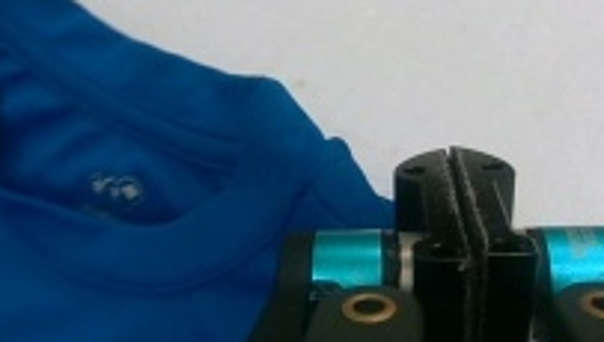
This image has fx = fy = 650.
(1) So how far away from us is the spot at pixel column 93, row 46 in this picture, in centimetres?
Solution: 19.6 centimetres
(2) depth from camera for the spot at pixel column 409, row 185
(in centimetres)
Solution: 11.0 centimetres
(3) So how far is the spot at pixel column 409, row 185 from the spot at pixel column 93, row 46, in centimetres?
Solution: 12.2 centimetres
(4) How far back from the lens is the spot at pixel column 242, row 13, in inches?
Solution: 10.5 inches
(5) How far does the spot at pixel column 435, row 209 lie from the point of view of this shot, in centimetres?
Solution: 9.8 centimetres
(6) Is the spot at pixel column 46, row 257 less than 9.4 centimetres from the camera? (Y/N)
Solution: N
